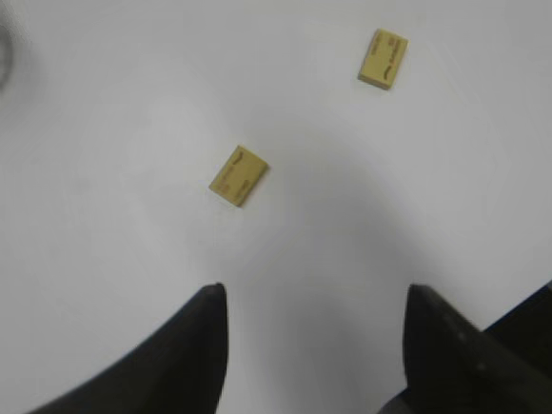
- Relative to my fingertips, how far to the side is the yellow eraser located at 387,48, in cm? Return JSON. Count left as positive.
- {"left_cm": -5}
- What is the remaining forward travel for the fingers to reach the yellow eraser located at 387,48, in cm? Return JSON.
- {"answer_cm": 22}
